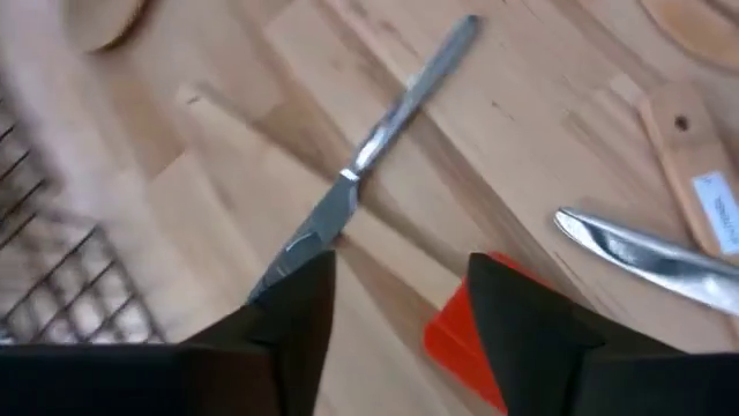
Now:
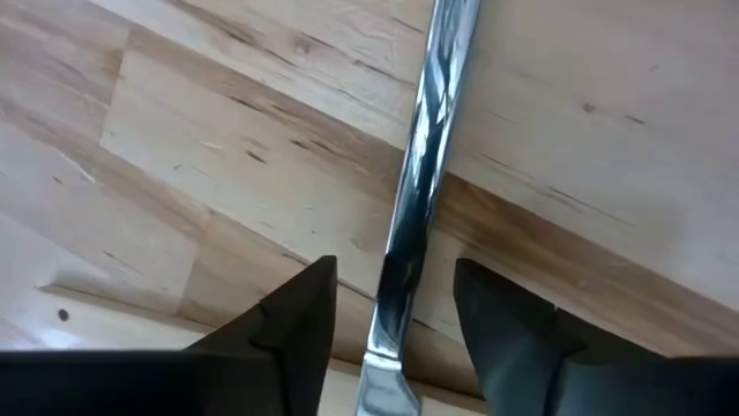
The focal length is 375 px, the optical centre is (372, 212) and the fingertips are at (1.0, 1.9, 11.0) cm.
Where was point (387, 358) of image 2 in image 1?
[353, 173]
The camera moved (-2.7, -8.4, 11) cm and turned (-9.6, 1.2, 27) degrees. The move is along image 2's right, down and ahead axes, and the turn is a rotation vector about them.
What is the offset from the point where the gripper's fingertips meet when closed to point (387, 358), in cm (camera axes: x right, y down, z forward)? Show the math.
In image 1: (353, 173)
Lens distortion: small
Without the rotation = (353, 173) rotated by (9.6, -1.2, -27) degrees = (314, 125)
Disparity in y = 125 - 358 = -233 px
Pixels from centre = 125 - 212 = -87 px
Depth = (focal length * move down - pixels from centre * move ahead) / disparity = (375 * (-8.4) - (-87) * 11) / (-233) = (-3150 - (-957)) / (-233) = -2193 / (-233) = 9.4 cm
Right of the camera = (x - centre x) * depth / focal length = (387 - 372) * 9.4 / 375 = 0.4 cm
Down from the camera = (y - centre y) * depth / focal length = (358 - 212) * 9.4 / 375 = 3.7 cm
Offset = (right, down, depth) - fingertips = (0.4, 3.7, 9.4) - (1.0, 1.9, 11.0) = (-0.6, 1.8, -1.6) cm
Between the fingers? maybe
